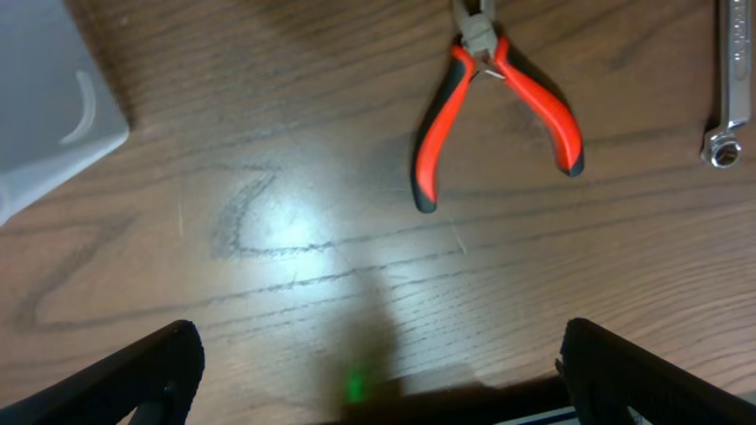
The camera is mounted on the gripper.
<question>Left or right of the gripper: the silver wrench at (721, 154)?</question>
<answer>Right</answer>
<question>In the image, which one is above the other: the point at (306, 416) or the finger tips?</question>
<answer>The finger tips</answer>
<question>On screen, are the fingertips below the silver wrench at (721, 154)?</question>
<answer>Yes</answer>
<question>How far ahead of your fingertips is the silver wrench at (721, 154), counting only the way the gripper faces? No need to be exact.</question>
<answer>12 centimeters</answer>
